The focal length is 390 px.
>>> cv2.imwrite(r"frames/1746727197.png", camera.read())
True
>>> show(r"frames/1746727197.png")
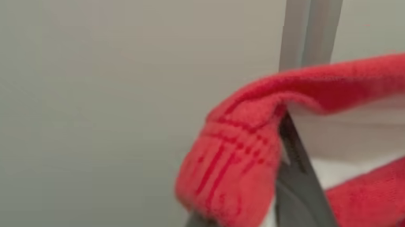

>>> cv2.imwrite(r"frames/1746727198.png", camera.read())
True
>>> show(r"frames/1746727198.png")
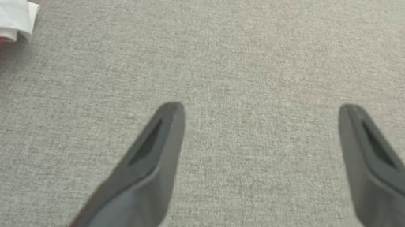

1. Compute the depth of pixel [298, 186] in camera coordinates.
0.196 metres
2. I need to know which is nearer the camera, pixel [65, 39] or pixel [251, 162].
Pixel [251, 162]
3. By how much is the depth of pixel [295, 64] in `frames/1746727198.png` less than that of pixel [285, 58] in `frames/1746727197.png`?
0.128 metres
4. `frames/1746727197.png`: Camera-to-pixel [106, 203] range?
0.424 metres
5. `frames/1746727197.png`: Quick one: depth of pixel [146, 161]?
0.409 metres
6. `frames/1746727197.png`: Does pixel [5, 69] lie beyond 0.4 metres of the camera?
No
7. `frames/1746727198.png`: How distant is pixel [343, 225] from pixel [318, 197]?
0.018 metres
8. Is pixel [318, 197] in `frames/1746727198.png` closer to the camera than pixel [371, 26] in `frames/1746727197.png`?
Yes
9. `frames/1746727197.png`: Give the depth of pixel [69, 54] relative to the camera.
0.331 metres
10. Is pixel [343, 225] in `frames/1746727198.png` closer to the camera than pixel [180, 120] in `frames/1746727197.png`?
Yes
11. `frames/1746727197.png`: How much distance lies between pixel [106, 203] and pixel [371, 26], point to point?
0.346 metres
